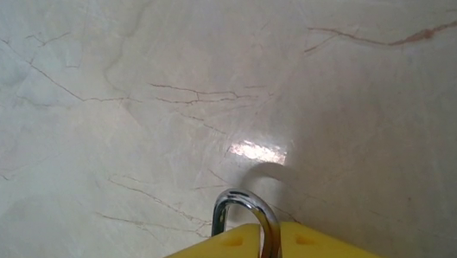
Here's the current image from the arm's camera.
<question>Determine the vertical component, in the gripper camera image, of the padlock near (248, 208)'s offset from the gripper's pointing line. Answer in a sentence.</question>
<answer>To bring the jaws onto the padlock near (248, 208) vertically in the wrist view, the gripper should travel 8 millimeters up.</answer>
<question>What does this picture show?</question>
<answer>It shows a shiny metal loop, like a padlock shackle, between yellow gripper fingers over a pale marble-like surface.</answer>
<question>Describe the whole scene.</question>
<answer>A pale, marble-like surface with reddish-brown veins fills most of the view, with a bright patch of reflected light on it. At the bottom edge, a shiny curved metal loop that looks like a padlock shackle sticks up between two yellow gripper fingers.</answer>
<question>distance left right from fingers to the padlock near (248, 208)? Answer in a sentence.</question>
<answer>Centering the tool tip on the padlock near (248, 208) calls for a sideways translation of 6 millimeters left.</answer>
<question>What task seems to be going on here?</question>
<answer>The gripper seems to be picking up or holding an object with a curved metal loop, probably a padlock.</answer>
